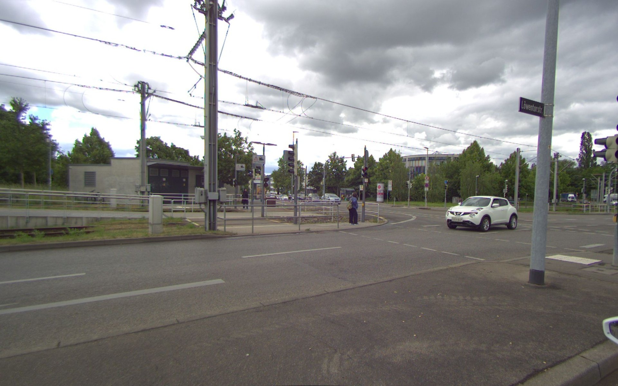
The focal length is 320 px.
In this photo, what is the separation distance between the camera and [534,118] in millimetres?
5012

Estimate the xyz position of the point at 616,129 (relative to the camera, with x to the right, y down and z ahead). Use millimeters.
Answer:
(6566, -1358, 6816)

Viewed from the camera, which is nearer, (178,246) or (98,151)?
(178,246)

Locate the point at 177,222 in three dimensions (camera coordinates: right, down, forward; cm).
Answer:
(-547, 108, 1291)

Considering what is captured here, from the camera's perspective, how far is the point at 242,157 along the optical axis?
1213 inches

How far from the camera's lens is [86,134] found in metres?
41.1

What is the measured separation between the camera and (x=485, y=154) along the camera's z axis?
65.7m

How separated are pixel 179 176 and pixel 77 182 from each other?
863 cm

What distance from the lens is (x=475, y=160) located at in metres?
64.8

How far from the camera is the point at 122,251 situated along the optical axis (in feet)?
24.3

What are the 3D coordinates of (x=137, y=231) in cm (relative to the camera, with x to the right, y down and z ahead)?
(-557, 110, 1016)

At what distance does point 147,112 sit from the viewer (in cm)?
1992

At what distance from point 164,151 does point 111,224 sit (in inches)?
1630

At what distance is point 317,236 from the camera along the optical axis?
34.2ft

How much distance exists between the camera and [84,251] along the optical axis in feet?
24.1

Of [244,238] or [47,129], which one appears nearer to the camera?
[244,238]

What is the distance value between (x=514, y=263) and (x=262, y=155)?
1397cm

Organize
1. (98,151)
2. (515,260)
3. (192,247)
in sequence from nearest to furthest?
(515,260) < (192,247) < (98,151)

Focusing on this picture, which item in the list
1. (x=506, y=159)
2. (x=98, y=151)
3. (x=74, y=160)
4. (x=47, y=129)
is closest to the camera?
(x=47, y=129)

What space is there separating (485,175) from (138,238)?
6112 cm

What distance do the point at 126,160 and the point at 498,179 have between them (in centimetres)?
6962

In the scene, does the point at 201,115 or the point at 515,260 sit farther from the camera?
the point at 201,115

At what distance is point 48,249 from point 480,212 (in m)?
15.4
